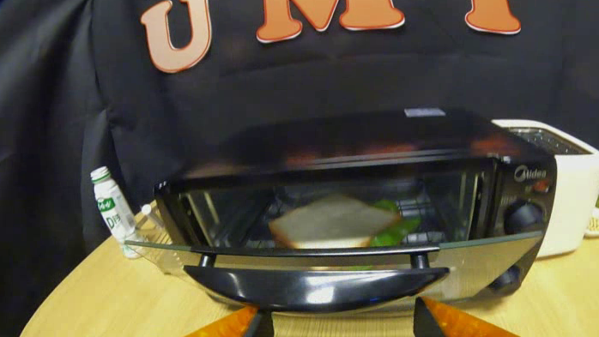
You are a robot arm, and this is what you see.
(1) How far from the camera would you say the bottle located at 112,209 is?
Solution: 14.6in
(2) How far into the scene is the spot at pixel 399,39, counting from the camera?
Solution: 20.4in
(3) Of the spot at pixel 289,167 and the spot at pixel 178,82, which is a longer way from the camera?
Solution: the spot at pixel 178,82
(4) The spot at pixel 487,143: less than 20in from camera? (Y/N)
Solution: Y
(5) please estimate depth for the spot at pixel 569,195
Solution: 7.7in
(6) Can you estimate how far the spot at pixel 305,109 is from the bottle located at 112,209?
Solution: 18.1in
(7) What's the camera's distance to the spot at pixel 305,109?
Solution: 24.7in
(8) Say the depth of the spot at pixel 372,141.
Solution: 8.6in
